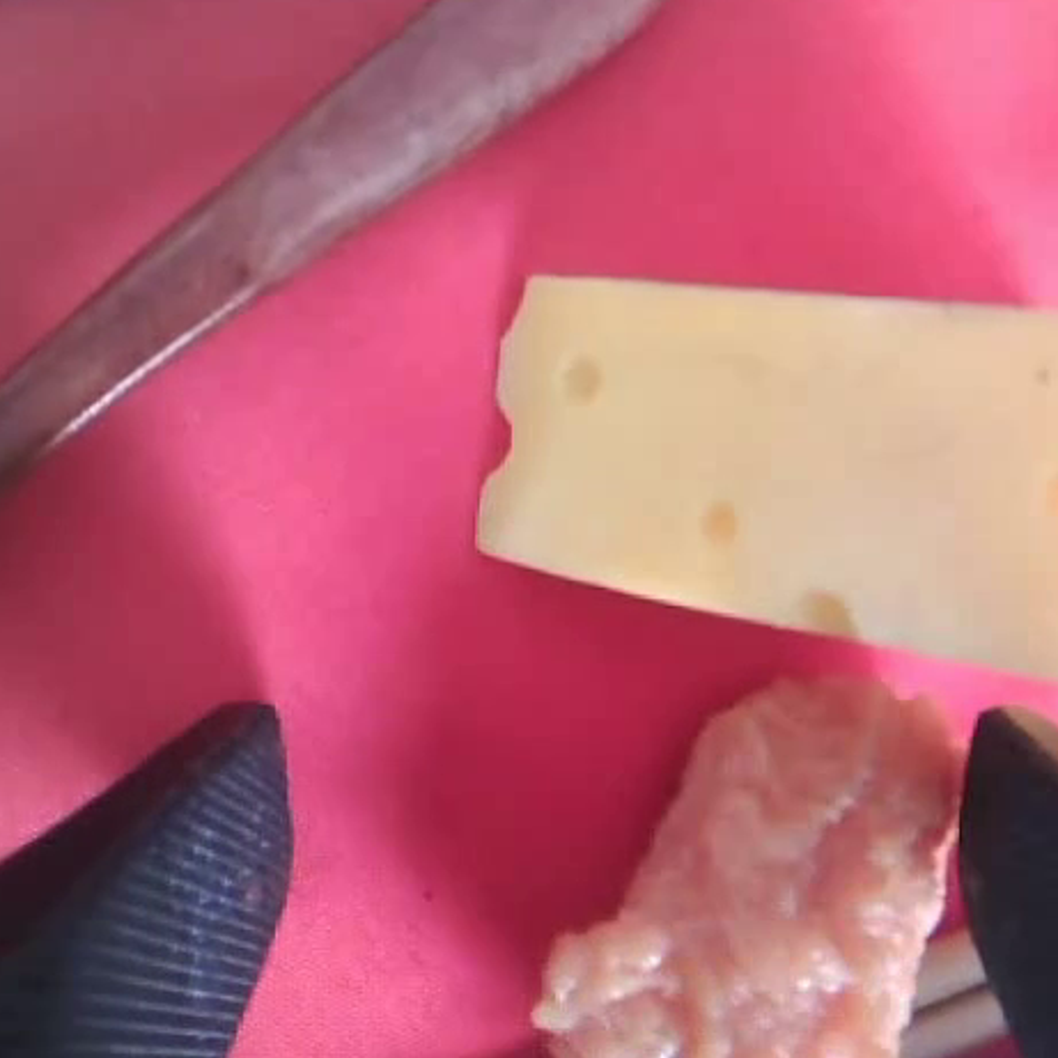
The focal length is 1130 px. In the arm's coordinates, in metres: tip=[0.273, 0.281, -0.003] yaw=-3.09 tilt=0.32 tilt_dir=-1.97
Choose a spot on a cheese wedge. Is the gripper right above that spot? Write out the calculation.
Cheese wedge: pixel (962, 483)
Going straight down, the gripper lands at: (616, 752)
Gap right in the image ≈ 0.026 m
Gap up in the image ≈ 0.035 m
Image right, in the arm's axes = (cos(yaw), sin(yaw)) = (cos(-3.09), sin(-3.09)) = (-0.999, -0.052)
Image up, in the arm's axes = (-sin(yaw), cos(yaw)) = (0.052, -0.999)
Move = gap right * image right + gap up * image up = 0.026 * (-0.999, -0.052) + 0.035 * (0.052, -0.999) = (-0.024, -0.036) m
Goal = tip + move = (0.273, 0.281) + (-0.024, -0.036) = (0.249, 0.245) m
Length of the move = sqrt((-0.024)^2 + (-0.036)^2) = 0.043 m
Lined up (within 0.02 m)? 0.043 >= 0.02, so no
